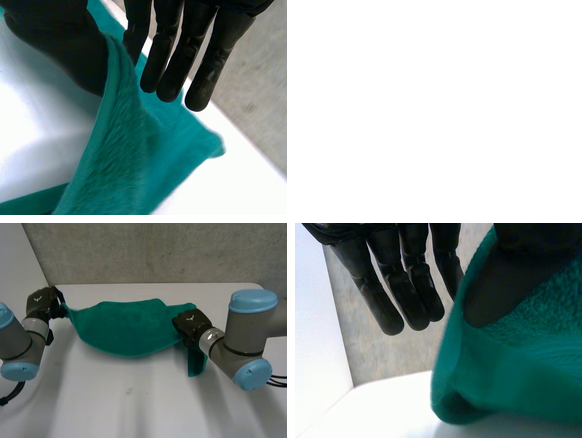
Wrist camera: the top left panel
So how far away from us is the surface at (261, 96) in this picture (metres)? 0.521 metres
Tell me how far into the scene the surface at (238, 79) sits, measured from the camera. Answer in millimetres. 552 millimetres
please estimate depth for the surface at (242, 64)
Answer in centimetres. 54.3 centimetres
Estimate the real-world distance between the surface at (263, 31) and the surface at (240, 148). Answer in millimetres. 339 millimetres
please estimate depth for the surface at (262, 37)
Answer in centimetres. 50.3 centimetres
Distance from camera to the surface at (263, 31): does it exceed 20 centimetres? yes
